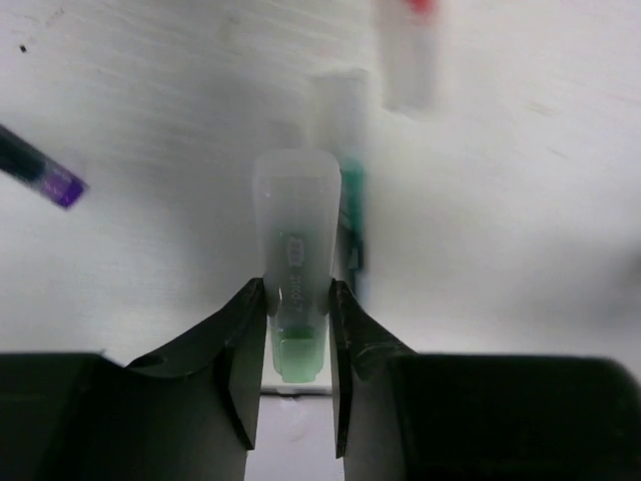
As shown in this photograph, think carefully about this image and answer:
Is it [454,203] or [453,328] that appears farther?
[453,328]

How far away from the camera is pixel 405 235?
167 mm

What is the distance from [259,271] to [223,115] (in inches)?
2.87

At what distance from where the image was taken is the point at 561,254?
19.3 cm

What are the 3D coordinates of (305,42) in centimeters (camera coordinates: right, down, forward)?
(-0.2, -5.4, 10.5)

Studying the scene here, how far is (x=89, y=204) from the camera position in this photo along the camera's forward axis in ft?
0.436

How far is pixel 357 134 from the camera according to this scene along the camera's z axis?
5.01 inches

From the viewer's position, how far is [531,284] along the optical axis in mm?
209

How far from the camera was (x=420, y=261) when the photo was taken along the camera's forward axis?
0.594ft

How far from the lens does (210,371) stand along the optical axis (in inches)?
2.61

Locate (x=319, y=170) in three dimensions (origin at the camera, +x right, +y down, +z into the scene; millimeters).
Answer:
(2, -20, 105)

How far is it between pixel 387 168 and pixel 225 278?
0.082m

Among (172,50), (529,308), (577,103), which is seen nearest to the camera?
(172,50)

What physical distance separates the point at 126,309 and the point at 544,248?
7.78 inches

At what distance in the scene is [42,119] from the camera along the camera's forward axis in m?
0.110

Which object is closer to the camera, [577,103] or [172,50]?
[172,50]

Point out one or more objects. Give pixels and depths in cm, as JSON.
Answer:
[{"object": "teal pen", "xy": [351, 200], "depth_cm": 14.0}, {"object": "pale green marker", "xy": [293, 241], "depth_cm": 11.6}]

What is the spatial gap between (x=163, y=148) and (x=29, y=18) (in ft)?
0.142
